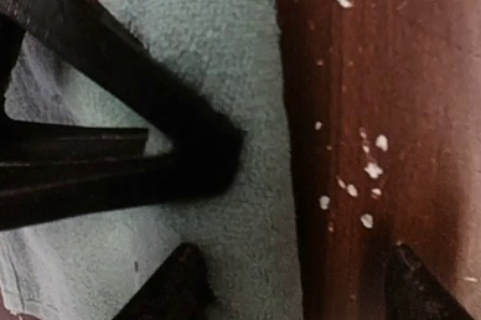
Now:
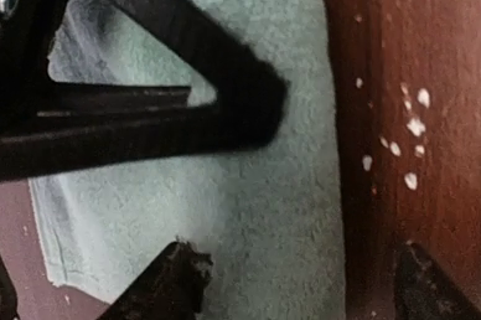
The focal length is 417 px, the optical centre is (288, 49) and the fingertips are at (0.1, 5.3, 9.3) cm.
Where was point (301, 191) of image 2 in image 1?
[258, 236]
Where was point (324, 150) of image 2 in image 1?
[279, 195]
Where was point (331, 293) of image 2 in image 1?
out of view
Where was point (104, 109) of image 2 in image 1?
[64, 159]
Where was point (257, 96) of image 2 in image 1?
[213, 147]
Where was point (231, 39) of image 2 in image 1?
[187, 91]
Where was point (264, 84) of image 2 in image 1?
[221, 136]
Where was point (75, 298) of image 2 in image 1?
out of view
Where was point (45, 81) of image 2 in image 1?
[2, 121]
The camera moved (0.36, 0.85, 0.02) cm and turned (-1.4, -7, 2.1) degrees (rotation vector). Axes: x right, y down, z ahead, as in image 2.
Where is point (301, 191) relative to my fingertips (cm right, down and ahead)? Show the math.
In image 1: (258, 236)
Lens distortion: too large to triangulate
Estimated depth ≈ 9.7 cm
Right of the camera = (x - centre x) * depth / focal length = (301 - 288) * 9.7 / 417 = 0.3 cm
Down from the camera = (y - centre y) * depth / focal length = (191 - 49) * 9.7 / 417 = 3.3 cm
Offset = (right, down, depth) - fingertips = (0.3, 3.3, 9.7) - (0.1, 5.3, 9.3) = (0.2, -2.0, 0.4) cm
Would closing now pinch that exact spot? maybe
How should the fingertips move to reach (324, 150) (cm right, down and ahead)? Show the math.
In image 1: (279, 195)
Lens distortion: too large to triangulate
Estimated depth ≈ 9.9 cm
Right of the camera = (x - centre x) * depth / focal length = (324 - 288) * 9.9 / 417 = 0.9 cm
Down from the camera = (y - centre y) * depth / focal length = (150 - 49) * 9.9 / 417 = 2.4 cm
Offset = (right, down, depth) - fingertips = (0.9, 2.4, 9.9) - (0.1, 5.3, 9.3) = (0.8, -2.9, 0.6) cm
Would closing now pinch that exact spot? no
